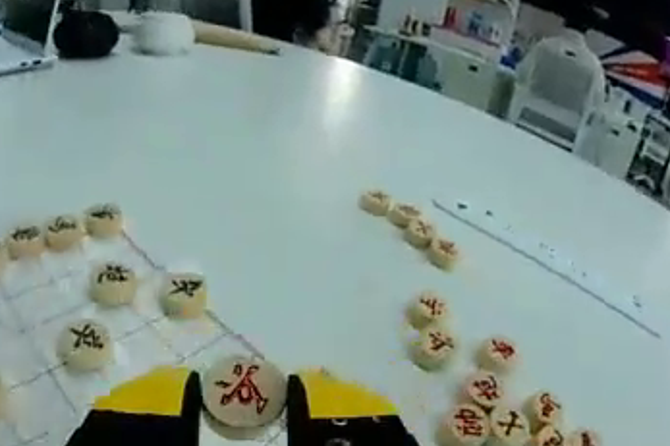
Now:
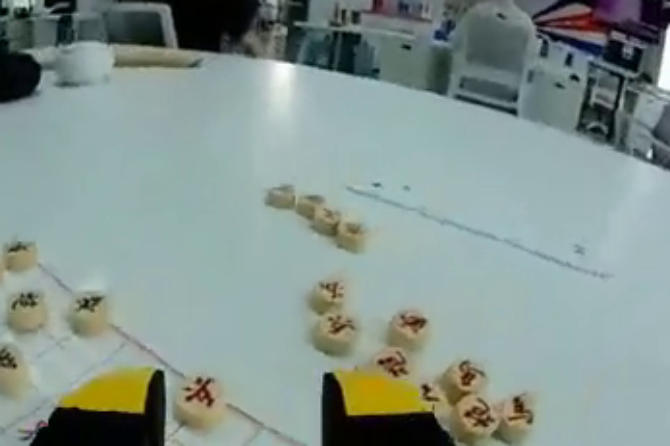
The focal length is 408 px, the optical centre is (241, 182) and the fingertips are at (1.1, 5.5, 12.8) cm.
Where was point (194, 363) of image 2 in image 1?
[294, 364]
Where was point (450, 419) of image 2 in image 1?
out of view
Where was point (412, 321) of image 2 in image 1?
[502, 347]
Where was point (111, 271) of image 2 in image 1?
[204, 253]
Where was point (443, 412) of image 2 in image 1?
[524, 440]
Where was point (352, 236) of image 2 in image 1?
[445, 254]
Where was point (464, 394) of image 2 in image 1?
[543, 425]
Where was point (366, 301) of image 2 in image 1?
[461, 321]
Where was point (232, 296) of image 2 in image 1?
[331, 298]
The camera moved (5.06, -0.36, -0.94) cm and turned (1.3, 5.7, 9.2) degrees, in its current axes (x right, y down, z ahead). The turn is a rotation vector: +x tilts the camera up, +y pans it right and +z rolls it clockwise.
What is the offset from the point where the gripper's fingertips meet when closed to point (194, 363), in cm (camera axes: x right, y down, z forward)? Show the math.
In image 1: (294, 364)
Lens distortion: too large to triangulate
Estimated depth ≈ 20.8 cm
Right of the camera ≈ -2.6 cm
Down from the camera ≈ 10.0 cm
From the fingertips = (right, down, depth) - fingertips = (-2.6, 10.0, 20.8) - (1.1, 5.5, 12.8) = (-3.7, 4.5, 8.0) cm
Between the fingers? no
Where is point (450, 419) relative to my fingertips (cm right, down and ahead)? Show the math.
In image 1: out of view, so can't triangulate
Estimated depth ≈ 16.0 cm
Right of the camera ≈ 10.5 cm
Down from the camera ≈ 12.0 cm
From the fingertips = (right, down, depth) - fingertips = (10.5, 12.0, 16.0) - (1.1, 5.5, 12.8) = (9.4, 6.5, 3.2) cm
Between the fingers? no
